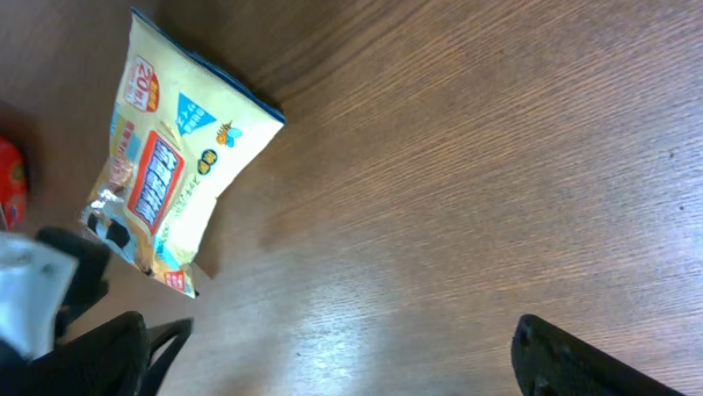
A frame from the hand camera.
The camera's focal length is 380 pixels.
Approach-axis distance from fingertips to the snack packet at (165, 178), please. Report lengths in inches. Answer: Approximately 8 inches.
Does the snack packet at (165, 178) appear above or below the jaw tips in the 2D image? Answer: In the 2D image, the snack packet at (165, 178) is above the jaw tips.
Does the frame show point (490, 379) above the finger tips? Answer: No.
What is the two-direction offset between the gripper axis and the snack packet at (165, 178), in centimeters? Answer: Move 13 centimeters to the left and 4 centimeters down.
